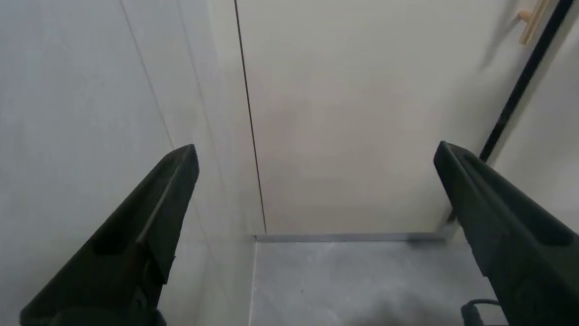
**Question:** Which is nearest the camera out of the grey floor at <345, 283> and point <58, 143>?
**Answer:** point <58, 143>

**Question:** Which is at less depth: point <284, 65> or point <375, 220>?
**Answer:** point <284, 65>

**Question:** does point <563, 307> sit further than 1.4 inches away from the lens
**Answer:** yes

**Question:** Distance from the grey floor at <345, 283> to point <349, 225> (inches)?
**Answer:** about 5.3 inches

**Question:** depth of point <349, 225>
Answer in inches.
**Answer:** about 30.5 inches

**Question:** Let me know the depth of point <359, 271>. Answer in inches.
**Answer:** about 30.1 inches

